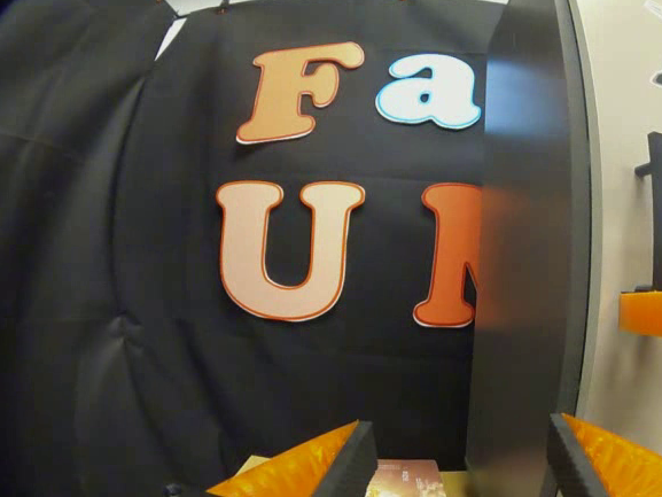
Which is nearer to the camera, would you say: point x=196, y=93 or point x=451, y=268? Point x=451, y=268 is nearer.
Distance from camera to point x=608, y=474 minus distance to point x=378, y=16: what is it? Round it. About -28 inches.
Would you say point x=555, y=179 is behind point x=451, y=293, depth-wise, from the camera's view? No.
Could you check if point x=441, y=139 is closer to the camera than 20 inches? No.
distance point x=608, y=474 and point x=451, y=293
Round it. Close to 23 inches.
